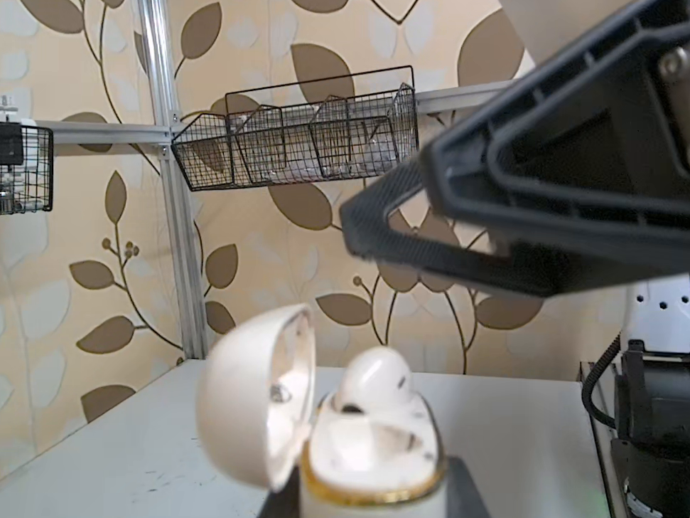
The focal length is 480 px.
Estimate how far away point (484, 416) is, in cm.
62.6
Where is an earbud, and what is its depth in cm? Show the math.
Pixel: (373, 363)
Edges: (338, 386), (410, 374)
Span in pixels = √((410 − 338)² + (386 − 374)²) = 73 px
True span ≈ 1.3 cm
Depth = focal length × true span / span in pixels = 480 × 1.3 / 73 = 8.5 cm
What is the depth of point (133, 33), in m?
0.882
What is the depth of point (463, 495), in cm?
8.0
